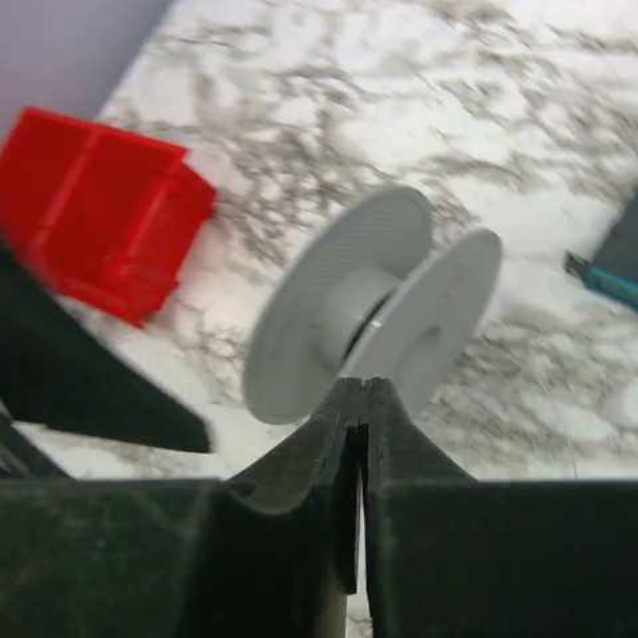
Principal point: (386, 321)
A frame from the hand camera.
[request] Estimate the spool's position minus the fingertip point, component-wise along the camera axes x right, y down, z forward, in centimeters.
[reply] (-0.8, -6.0, 20.7)
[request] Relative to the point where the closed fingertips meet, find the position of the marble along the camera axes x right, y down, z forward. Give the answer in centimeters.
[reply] (14.1, -22.2, 35.3)
